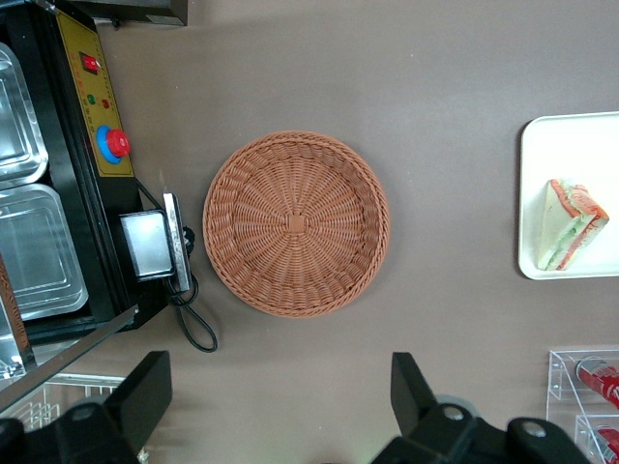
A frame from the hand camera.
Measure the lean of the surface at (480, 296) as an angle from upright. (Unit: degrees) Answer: 90
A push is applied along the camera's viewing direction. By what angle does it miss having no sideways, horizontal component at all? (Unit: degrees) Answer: 9
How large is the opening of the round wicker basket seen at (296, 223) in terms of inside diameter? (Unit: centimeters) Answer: 27.2
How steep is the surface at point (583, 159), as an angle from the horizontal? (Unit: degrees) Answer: 1
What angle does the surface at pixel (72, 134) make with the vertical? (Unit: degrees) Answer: 65
